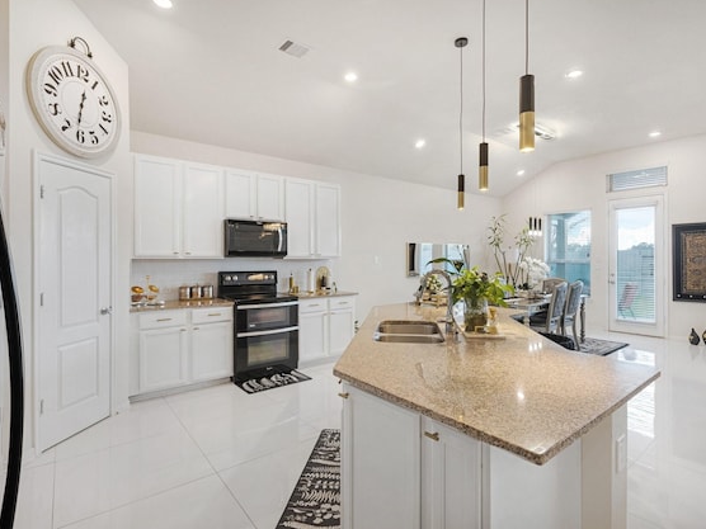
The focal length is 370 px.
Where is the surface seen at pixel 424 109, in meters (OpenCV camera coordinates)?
(0.91, -1.96, 4.64)

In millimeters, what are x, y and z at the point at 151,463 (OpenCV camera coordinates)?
(-1319, 1308, 2475)

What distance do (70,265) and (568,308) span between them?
5.17 m

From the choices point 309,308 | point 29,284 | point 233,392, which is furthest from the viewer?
point 309,308

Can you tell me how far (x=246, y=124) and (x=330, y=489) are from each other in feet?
12.6

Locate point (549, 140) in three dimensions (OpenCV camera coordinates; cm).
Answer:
(318, -201, 590)

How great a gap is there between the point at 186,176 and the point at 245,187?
25.7 inches

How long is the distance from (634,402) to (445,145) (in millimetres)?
4114

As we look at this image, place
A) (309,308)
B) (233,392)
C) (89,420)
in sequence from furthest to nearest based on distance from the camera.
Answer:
(309,308) → (233,392) → (89,420)

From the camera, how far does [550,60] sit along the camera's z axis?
3.53 meters

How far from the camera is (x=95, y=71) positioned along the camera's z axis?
2968mm

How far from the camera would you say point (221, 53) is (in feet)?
11.0

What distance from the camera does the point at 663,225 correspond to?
5917 millimetres

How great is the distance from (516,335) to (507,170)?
5.70m

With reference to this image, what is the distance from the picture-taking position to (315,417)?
3159 millimetres

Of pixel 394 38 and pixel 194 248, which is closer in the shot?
pixel 394 38

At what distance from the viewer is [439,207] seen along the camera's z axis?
7.14m

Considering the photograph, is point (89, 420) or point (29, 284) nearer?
point (29, 284)

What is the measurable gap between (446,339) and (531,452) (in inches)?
51.3

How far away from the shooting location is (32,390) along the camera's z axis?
8.28 feet

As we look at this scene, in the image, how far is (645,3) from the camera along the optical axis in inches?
110

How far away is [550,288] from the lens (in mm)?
5362

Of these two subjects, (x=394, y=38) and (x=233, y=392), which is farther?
(x=233, y=392)
